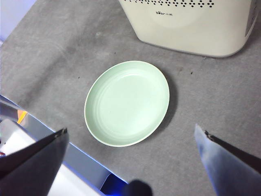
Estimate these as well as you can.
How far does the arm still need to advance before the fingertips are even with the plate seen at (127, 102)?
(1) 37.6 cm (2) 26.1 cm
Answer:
2
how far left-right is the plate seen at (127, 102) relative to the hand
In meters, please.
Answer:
0.013 m left
